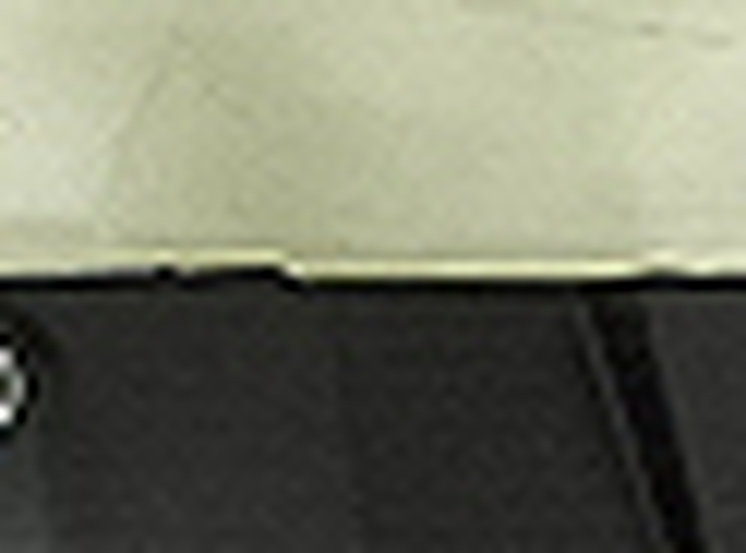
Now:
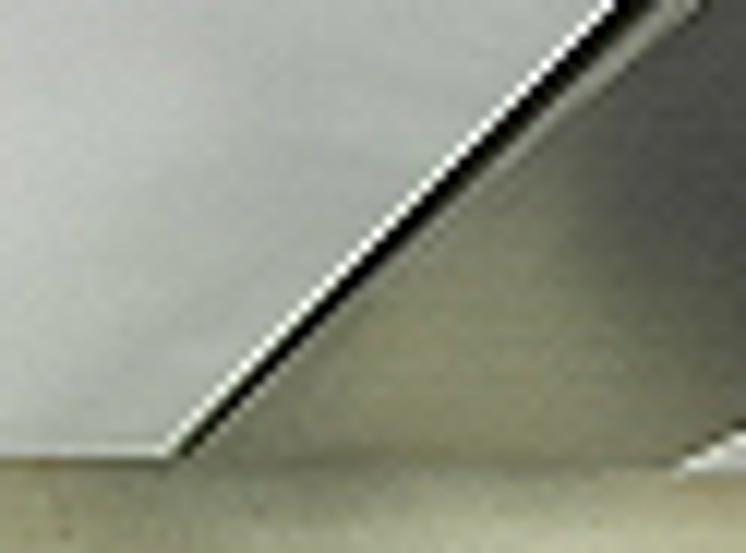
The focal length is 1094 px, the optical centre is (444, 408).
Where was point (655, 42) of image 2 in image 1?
out of view
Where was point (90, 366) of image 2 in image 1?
out of view
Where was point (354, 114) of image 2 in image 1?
out of view
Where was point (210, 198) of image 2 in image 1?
out of view
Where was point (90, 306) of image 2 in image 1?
out of view
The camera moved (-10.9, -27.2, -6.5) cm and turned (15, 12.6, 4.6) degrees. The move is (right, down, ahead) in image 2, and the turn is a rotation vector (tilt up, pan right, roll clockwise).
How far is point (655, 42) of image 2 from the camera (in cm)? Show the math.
In image 1: out of view, so can't triangulate
Depth ≈ 52.1 cm
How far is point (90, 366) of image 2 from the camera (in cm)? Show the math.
In image 1: out of view, so can't triangulate
Depth ≈ 74.9 cm
